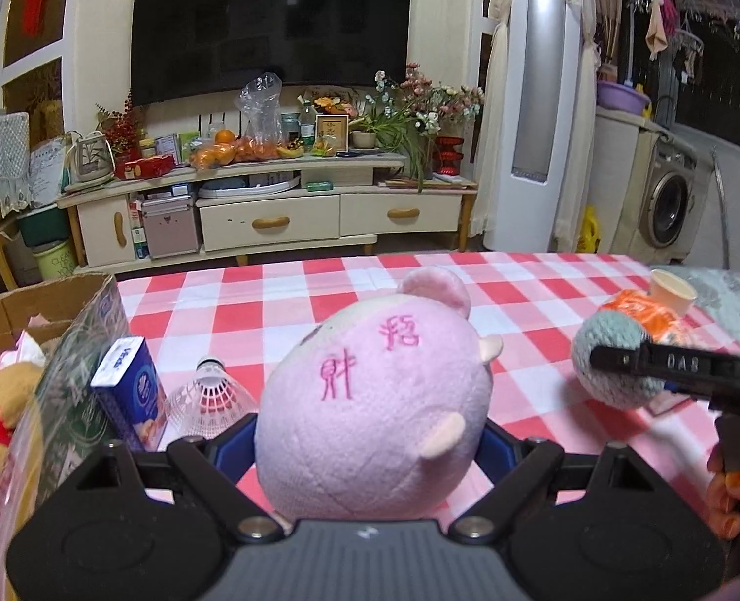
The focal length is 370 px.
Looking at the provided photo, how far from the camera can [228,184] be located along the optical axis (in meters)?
1.166

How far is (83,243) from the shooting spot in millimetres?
1055

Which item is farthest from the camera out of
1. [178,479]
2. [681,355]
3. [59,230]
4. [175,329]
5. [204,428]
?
[59,230]

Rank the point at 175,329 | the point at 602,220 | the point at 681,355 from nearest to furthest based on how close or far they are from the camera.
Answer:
the point at 681,355 < the point at 175,329 < the point at 602,220

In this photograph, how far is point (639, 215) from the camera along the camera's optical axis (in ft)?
4.575

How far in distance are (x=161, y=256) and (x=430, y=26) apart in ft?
4.629

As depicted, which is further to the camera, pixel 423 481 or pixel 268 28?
pixel 268 28

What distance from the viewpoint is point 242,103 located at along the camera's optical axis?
3.484 ft

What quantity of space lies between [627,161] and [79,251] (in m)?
2.418

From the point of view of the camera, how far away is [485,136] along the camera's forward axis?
1.304 metres

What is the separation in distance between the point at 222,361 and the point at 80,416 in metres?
0.122

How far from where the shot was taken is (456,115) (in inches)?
53.14

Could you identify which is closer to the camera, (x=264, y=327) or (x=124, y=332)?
(x=124, y=332)

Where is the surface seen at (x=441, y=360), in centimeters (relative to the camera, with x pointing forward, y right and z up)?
(10.1, 2.0, -1.7)

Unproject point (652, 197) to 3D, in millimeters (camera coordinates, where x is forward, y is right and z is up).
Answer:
(1356, 1374, 543)

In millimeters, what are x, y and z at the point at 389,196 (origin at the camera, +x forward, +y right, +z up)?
(1312, 73, 383)

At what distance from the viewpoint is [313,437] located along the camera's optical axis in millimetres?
93

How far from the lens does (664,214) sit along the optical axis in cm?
142.2

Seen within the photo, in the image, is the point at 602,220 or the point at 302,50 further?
the point at 602,220

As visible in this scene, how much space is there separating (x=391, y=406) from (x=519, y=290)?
1.259ft

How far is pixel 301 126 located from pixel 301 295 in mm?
1118

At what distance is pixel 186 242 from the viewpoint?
115.5cm

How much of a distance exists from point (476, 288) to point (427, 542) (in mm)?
392
